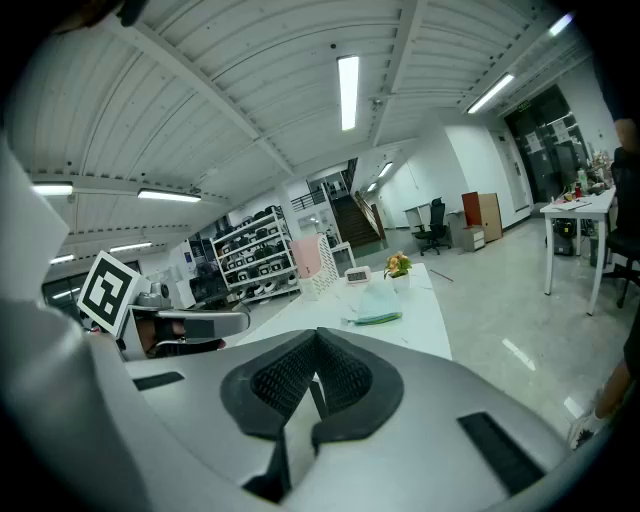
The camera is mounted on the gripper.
Prompt: What's the z-distance of pixel (279, 303) from the camera? In feet, please. Just the number.
Response: 9.5

Prompt: Camera-to-pouch at (377, 305) range? In feet, please. Just the number.
Response: 1.5

Prompt: Does the gap between the lens and pixel (340, 311) exceed 1 foot? (Y/N)
Response: Y

Prompt: How much distance lies between pixel (279, 303) and pixel (314, 224), point to point? In feet, please. Just the number.
Response: 7.7

